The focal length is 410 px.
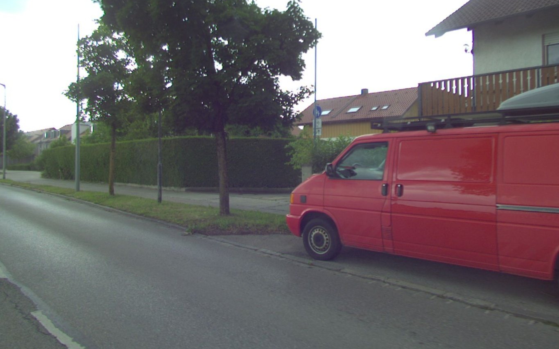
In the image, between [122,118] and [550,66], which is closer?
[550,66]

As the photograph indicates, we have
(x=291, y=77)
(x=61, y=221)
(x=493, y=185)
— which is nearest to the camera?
(x=493, y=185)

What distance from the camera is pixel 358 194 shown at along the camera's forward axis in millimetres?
5674

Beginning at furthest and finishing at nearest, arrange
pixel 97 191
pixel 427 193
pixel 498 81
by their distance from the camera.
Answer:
1. pixel 97 191
2. pixel 498 81
3. pixel 427 193

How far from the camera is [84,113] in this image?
46.5ft

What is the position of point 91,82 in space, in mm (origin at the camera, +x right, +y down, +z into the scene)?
(-6204, -2953, 13122)

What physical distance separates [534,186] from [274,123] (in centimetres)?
608

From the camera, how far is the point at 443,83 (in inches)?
531

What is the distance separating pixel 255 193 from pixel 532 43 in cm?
1101

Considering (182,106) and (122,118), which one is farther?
(122,118)

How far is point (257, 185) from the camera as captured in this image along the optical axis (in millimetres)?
16876

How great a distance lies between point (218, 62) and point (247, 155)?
27.1 ft

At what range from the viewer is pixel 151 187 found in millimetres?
18501

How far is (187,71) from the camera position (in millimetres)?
8578

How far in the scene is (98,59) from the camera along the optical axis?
12692 mm

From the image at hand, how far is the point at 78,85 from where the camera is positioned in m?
13.6

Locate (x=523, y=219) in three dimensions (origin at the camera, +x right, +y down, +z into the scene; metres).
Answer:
(2.49, 0.44, 4.30)

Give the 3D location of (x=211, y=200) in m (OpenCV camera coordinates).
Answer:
(-2.32, 0.85, 13.85)

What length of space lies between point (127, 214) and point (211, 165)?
611 centimetres

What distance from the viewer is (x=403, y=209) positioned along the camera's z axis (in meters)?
5.16

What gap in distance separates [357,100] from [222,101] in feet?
107

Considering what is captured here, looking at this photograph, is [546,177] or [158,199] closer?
[546,177]

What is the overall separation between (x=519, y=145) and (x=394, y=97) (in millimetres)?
34256
